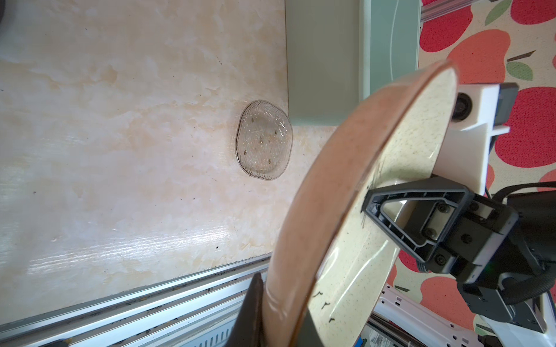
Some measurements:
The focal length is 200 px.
What's the depth to the point at x=152, y=159? Roughly is fine.
28 centimeters.
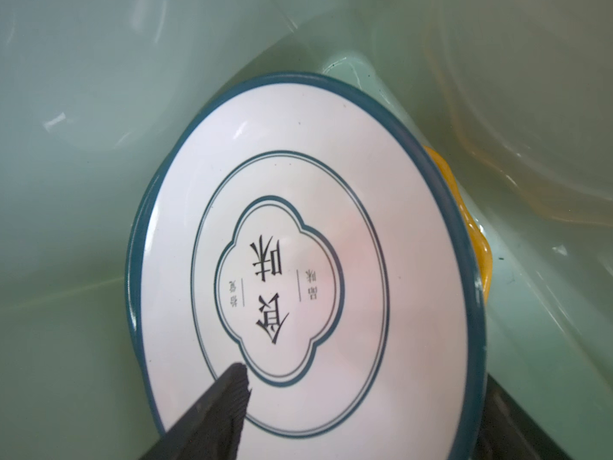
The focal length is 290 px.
What's the depth to the point at x=173, y=301? Roughly is fine.
18 centimeters.
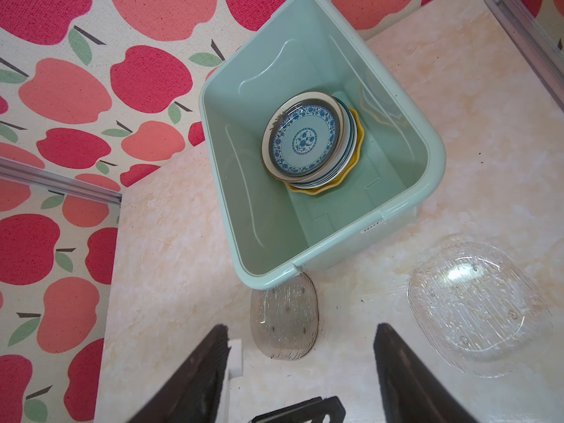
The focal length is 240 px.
What's the depth to the point at x=85, y=251? Roughly is fine.
83 centimeters.
